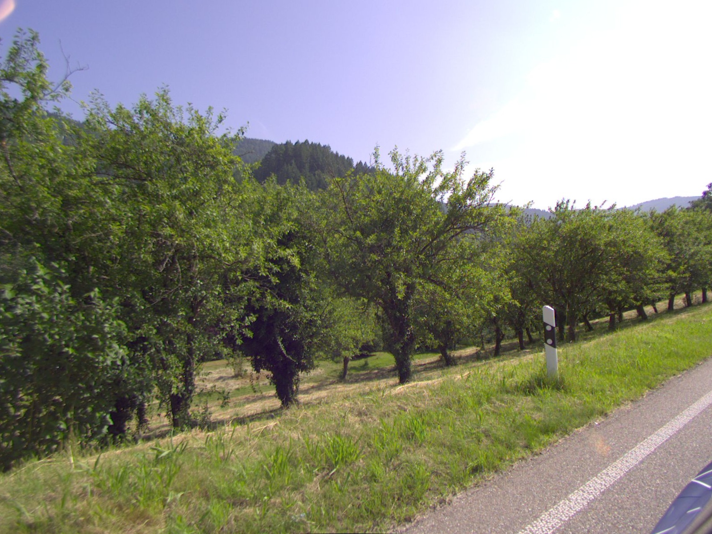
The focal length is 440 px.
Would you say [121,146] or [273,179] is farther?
[273,179]

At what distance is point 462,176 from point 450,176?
46 centimetres

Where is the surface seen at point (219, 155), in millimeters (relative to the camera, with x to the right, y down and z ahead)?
(-2119, -1677, 6826)

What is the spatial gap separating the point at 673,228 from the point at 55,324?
86.2ft

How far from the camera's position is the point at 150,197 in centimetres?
671

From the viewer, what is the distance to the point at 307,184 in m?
11.9

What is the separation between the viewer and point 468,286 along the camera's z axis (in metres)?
10.4

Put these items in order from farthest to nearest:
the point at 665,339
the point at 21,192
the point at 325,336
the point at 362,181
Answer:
1. the point at 325,336
2. the point at 362,181
3. the point at 665,339
4. the point at 21,192

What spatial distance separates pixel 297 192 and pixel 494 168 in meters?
5.05

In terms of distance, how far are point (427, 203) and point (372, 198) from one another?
1.52m

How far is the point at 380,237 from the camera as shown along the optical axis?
9030 millimetres

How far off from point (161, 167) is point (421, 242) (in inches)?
220

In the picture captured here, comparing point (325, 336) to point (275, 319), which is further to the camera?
point (325, 336)

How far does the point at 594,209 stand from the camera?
16032 millimetres

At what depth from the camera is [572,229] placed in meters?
15.4

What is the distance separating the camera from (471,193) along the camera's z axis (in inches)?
369

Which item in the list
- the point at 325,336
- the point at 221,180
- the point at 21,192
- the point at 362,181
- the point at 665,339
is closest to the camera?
the point at 21,192

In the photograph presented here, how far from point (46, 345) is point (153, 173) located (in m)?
3.21

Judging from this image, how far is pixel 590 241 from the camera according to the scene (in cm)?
1585

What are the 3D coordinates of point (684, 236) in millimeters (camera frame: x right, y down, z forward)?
(16518, -1462, 22409)

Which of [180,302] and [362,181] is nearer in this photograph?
[180,302]

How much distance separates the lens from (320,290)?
1265 cm

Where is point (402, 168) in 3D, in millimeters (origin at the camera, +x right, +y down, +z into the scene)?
(1196, -2428, 11321)
